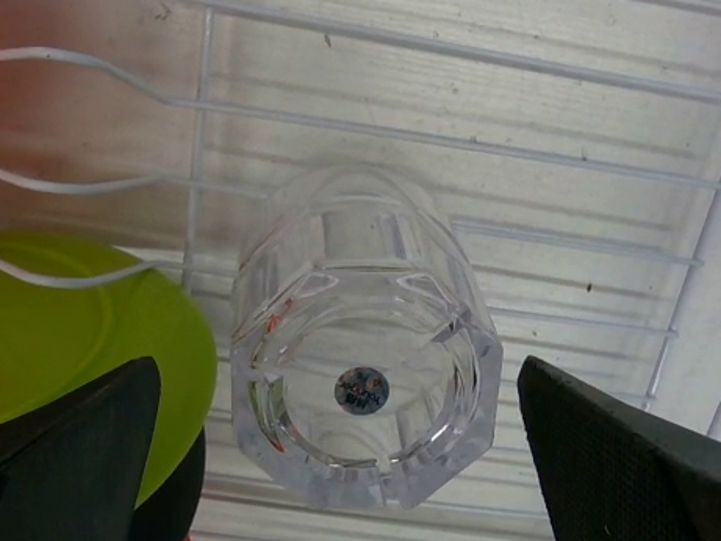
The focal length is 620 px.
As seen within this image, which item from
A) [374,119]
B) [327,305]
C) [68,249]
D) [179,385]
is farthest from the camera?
[374,119]

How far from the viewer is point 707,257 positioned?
0.256 m

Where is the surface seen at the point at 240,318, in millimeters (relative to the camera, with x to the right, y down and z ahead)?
(-28, 11, 144)

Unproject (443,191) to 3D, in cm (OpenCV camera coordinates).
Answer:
(3.2, -3.1, 24.2)

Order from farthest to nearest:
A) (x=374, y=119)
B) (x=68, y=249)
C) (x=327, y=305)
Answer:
(x=374, y=119), (x=68, y=249), (x=327, y=305)

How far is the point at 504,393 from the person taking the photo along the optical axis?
0.273 m

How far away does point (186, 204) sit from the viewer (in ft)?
0.784

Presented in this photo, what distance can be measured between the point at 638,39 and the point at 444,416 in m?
0.162

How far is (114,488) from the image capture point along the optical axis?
118mm

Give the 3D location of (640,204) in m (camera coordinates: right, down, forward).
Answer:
(0.111, -0.026, 0.247)

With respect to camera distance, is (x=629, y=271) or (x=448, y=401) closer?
(x=448, y=401)

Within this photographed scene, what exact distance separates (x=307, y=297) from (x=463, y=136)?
125 millimetres

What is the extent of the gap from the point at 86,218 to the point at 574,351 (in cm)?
21.0

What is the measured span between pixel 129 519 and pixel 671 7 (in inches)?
9.32

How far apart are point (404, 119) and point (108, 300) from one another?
123mm

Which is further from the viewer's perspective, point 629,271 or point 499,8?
point 629,271

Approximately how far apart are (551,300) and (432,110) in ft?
0.308

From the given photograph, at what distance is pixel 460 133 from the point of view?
23.5 centimetres

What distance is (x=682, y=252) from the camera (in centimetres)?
25.5

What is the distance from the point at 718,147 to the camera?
0.240 meters

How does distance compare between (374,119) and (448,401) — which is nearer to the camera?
(448,401)

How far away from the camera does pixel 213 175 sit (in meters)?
0.236

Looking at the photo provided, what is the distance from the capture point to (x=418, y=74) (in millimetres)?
226
